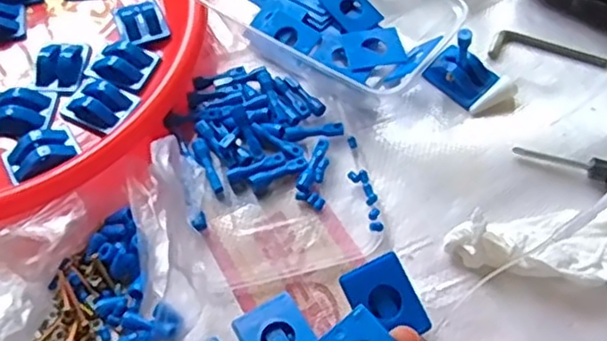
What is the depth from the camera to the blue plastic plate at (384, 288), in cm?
36.0
